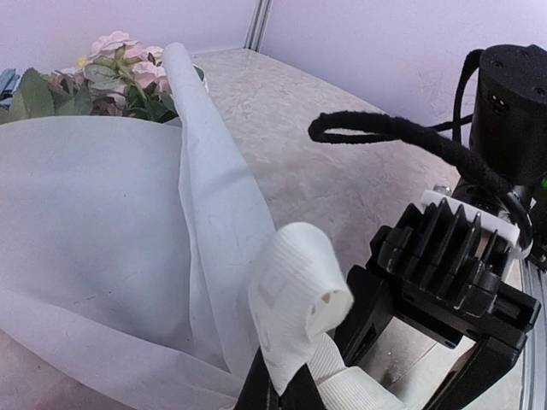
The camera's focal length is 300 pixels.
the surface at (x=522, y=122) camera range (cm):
10.4
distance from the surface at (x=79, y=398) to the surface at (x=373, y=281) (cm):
17.3
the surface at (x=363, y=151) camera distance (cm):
41.8
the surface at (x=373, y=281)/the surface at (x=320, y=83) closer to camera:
surface at (x=373, y=281)
